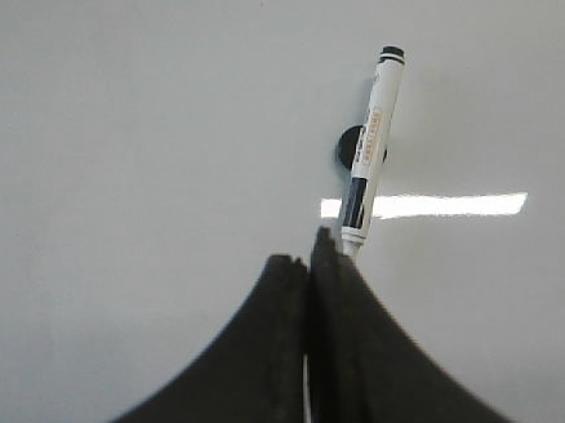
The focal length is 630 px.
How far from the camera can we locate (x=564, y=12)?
38.4 centimetres

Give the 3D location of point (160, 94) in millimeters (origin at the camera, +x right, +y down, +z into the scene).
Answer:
(-73, -70, 378)

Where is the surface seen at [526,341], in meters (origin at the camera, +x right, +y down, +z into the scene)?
(0.140, 0.074, 0.367)

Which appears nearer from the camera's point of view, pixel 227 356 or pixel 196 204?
pixel 227 356

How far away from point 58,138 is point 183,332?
0.13 m

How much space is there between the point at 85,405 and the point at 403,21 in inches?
11.34

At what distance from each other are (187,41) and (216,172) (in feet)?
0.27

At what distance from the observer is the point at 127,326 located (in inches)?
14.40

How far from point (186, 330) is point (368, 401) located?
30.3 cm

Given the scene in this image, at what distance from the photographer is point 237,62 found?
1.246 feet

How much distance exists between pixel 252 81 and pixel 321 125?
0.164 ft

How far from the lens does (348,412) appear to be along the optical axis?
0.08 m

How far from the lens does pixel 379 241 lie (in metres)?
0.37

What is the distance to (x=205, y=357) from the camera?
0.280 feet

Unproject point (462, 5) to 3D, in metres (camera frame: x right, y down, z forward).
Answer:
(0.113, -0.129, 0.384)

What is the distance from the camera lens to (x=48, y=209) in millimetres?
371

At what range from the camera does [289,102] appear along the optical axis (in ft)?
1.24

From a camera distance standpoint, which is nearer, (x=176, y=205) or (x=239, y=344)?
(x=239, y=344)

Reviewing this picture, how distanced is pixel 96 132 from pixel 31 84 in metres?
0.05

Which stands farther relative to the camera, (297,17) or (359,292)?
(297,17)

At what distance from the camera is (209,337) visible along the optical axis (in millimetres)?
366
